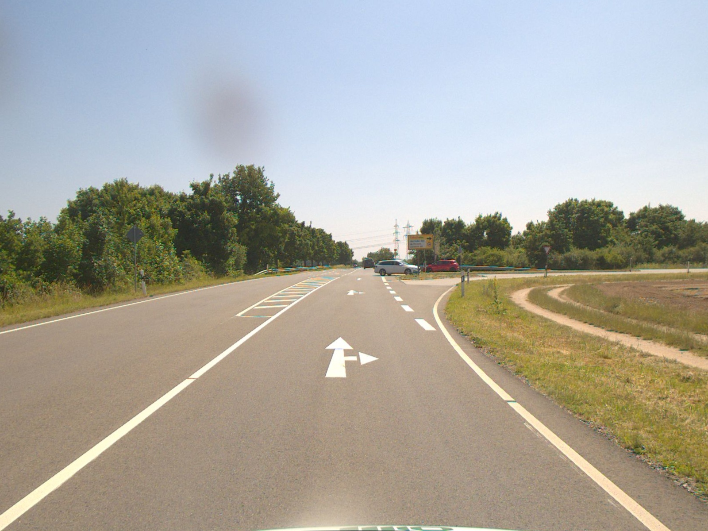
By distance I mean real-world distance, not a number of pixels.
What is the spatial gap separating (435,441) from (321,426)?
1103mm

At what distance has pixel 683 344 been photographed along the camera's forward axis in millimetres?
13848

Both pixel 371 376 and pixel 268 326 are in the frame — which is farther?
pixel 268 326

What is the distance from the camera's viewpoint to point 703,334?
14.3 meters

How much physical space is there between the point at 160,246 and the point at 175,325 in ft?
96.7

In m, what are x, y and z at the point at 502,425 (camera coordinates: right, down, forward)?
(1.40, 1.44, 6.75)

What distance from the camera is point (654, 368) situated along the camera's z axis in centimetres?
1098

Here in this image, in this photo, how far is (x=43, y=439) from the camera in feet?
19.8

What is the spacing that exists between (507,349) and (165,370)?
614 centimetres

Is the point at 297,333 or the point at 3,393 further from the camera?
the point at 297,333

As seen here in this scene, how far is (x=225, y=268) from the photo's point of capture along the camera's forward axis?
222 ft

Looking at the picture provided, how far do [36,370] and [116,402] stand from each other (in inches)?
106

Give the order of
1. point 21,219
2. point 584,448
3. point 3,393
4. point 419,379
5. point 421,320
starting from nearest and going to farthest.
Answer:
point 584,448 < point 3,393 < point 419,379 < point 421,320 < point 21,219

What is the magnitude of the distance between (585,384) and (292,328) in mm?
7791

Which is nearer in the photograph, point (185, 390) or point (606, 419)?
point (606, 419)

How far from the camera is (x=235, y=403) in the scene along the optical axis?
7.58 meters

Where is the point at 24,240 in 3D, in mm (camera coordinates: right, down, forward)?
(-12671, -896, 27514)

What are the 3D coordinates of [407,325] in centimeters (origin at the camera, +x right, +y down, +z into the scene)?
(127, 136, 1704)

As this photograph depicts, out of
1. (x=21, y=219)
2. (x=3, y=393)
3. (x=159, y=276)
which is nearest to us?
(x=3, y=393)

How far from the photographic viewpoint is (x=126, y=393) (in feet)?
26.5

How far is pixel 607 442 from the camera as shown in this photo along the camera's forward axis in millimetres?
6145

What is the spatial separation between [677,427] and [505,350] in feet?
18.6

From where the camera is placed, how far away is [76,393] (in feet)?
26.6
